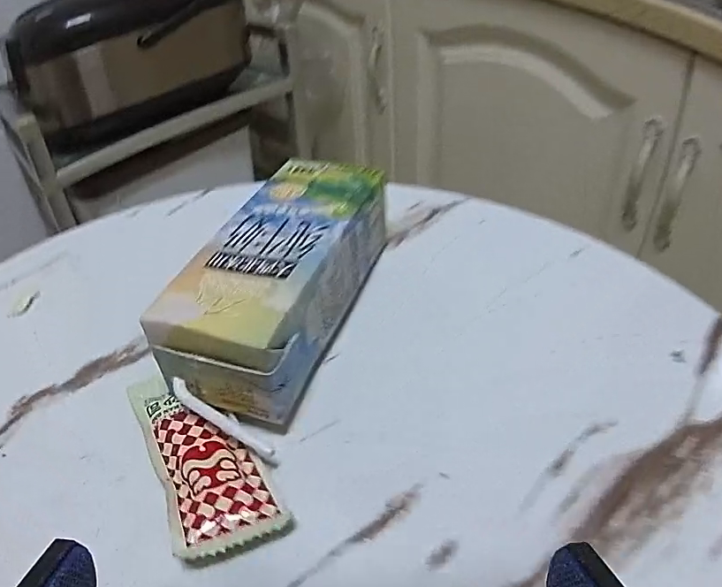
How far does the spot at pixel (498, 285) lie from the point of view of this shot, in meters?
0.241 m
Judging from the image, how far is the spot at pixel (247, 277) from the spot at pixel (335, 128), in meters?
0.820 m
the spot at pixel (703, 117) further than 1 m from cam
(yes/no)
no
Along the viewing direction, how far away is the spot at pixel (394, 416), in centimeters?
18.8 cm
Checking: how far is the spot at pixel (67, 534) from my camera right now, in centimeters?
15.2 cm
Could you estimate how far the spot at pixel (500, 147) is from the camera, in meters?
0.693 m
